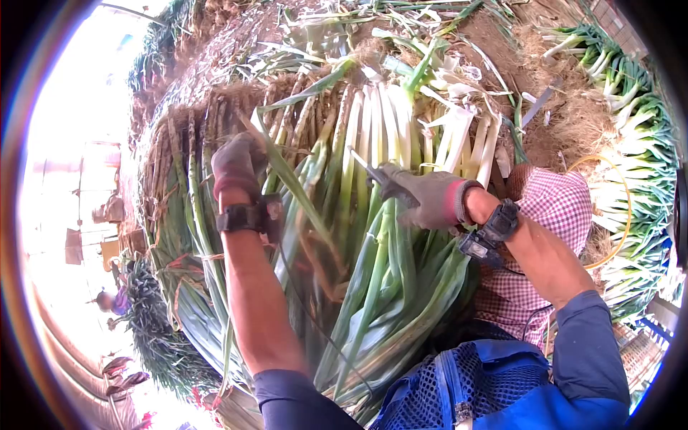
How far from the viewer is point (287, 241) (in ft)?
1.278

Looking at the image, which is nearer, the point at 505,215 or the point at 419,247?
the point at 505,215

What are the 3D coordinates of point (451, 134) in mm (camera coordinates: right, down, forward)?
(195, -178, 410)

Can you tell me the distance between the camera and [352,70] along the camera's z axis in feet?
1.701

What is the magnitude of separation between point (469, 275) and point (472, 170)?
22.3cm

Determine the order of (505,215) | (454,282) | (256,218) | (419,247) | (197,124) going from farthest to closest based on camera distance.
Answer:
1. (197,124)
2. (419,247)
3. (454,282)
4. (256,218)
5. (505,215)

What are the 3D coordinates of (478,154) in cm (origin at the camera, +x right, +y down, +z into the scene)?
(26.0, -13.9, 41.2)

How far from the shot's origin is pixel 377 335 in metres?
0.331

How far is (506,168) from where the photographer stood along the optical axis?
62.3 centimetres

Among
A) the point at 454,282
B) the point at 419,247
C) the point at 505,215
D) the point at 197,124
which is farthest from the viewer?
the point at 197,124

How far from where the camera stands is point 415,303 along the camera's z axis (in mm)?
335

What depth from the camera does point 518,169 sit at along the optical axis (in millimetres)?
451

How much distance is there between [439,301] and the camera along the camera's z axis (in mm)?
301

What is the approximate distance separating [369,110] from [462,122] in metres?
0.230

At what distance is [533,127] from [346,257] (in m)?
0.830

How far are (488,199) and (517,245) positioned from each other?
0.071 meters

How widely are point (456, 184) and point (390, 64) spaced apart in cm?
41.0

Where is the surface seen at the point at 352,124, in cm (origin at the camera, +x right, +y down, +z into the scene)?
(-1.5, -22.7, 49.9)

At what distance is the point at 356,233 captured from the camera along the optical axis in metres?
0.478

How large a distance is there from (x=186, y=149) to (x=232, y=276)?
55.4 centimetres

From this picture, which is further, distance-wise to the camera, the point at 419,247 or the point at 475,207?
the point at 419,247

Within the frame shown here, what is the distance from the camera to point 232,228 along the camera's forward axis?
24.0 cm

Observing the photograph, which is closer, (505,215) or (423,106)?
(505,215)
